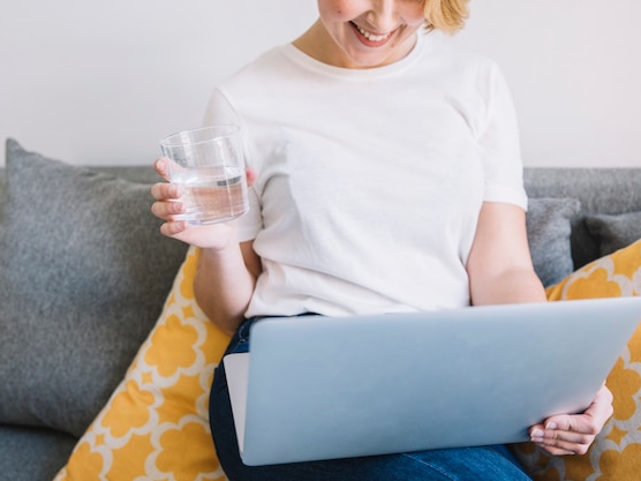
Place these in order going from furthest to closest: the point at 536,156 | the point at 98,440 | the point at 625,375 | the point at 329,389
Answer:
the point at 536,156 → the point at 98,440 → the point at 625,375 → the point at 329,389

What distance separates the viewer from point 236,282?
48.0 inches

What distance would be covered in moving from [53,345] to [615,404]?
42.5 inches

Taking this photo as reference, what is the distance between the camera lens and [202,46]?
1.74 m

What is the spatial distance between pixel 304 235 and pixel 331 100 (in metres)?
0.23

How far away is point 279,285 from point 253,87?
33 cm

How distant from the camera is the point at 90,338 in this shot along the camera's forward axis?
5.10 ft

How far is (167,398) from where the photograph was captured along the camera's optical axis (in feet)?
4.49

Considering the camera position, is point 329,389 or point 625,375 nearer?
point 329,389

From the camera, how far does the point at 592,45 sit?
5.27ft

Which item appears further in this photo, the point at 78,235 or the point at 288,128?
the point at 78,235

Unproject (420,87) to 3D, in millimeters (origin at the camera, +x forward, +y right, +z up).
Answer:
(1267, 167, 257)

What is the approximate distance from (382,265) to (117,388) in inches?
24.4

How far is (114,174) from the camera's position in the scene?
1786 mm

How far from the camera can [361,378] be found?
2.74ft

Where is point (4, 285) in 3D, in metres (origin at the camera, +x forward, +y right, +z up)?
(1.58, -0.66, -0.09)

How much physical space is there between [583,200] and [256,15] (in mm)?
815

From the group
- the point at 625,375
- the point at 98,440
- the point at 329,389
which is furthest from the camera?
the point at 98,440

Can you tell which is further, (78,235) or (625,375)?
(78,235)

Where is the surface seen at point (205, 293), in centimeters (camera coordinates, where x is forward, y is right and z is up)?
(126, -19, -9)

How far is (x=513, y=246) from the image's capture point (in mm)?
1263

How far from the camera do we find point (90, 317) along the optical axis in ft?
5.12

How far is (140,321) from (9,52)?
0.80 m
